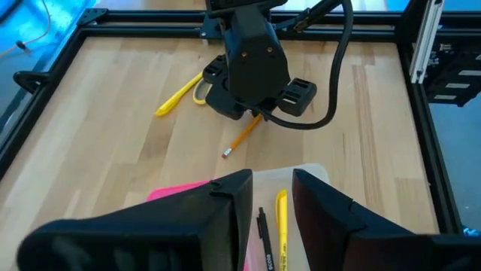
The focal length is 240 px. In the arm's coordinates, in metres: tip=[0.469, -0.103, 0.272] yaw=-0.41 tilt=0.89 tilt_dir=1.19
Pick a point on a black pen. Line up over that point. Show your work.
Black pen: at (264, 238)
Spot straight below the gripper: (258, 250)
Gap right in the picture ≈ 0.009 m
Gap up in the picture ≈ 0.015 m
Picture right, in the arm's axes = (cos(yaw), sin(yaw)) = (cos(-0.41), sin(-0.41)) = (0.917, -0.399)
Picture up, in the arm's axes = (-sin(yaw), cos(yaw)) = (0.399, 0.917)
Move = gap right × picture right + gap up × picture up = 0.009 × (0.917, -0.399) + 0.015 × (0.399, 0.917) = (0.014, 0.010) m
Goal = tip + move = (0.469, -0.103) + (0.014, 0.010) = (0.483, -0.093) m
Length of the move = √(0.014² + 0.010²) = 0.017 m
Lined up already (within 0.02 m)? 0.017 < 0.02, so yes
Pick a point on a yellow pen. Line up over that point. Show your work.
Yellow pen: at (282, 226)
Spot straight below the gripper: (258, 250)
Gap right in the picture ≈ 0.033 m
Gap up in the picture ≈ 0.029 m
Picture right, in the arm's axes = (cos(yaw), sin(yaw)) = (cos(-0.41), sin(-0.41)) = (0.917, -0.399)
Picture up, in the arm's axes = (-sin(yaw), cos(yaw)) = (0.399, 0.917)
Move = gap right × picture right + gap up × picture up = 0.033 × (0.917, -0.399) + 0.029 × (0.399, 0.917) = (0.042, 0.013) m
Goal = tip + move = (0.469, -0.103) + (0.042, 0.013) = (0.511, -0.090) m
Length of the move = √(0.042² + 0.013²) = 0.044 m
Lined up already (within 0.02 m)? 0.044 ≥ 0.02, so no
